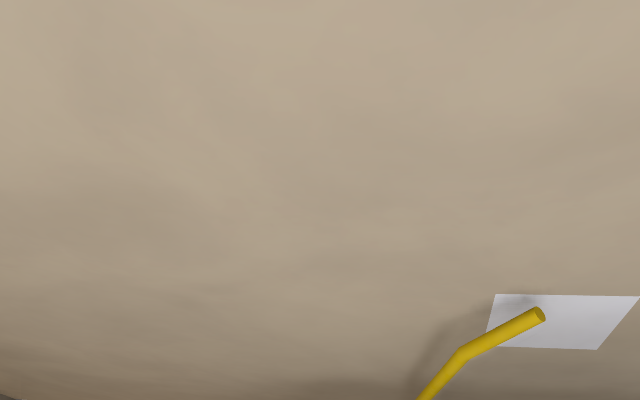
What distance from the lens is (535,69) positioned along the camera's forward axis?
43.5 cm

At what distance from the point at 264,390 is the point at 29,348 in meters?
0.590

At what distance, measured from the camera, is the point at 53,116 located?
541 millimetres

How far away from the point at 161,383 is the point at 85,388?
1.050 ft

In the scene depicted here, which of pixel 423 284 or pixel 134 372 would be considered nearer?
pixel 423 284

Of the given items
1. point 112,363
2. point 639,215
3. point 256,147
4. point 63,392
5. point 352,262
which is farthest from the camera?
point 63,392

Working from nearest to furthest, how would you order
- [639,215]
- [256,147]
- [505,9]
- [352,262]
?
1. [505,9]
2. [256,147]
3. [639,215]
4. [352,262]

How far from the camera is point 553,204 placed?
59.6 cm

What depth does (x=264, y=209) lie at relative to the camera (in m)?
0.659

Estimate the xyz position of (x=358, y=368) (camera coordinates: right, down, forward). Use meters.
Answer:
(0.085, 0.371, 1.219)

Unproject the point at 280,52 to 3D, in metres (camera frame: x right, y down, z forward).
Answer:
(-0.032, -0.118, 0.443)

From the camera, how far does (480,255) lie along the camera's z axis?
2.335 ft

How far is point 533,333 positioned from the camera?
3.075 feet

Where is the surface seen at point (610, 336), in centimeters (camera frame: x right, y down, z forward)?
(48.1, 22.6, 91.8)

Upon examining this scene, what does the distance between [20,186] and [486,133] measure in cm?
53.6

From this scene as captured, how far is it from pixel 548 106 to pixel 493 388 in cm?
96.5

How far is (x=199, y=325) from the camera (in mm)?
1059

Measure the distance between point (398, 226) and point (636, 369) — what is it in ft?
2.305

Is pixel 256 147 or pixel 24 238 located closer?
pixel 256 147

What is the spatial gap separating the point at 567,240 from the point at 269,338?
625 millimetres

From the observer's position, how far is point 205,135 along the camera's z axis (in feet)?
1.790

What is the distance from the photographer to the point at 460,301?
0.847 meters
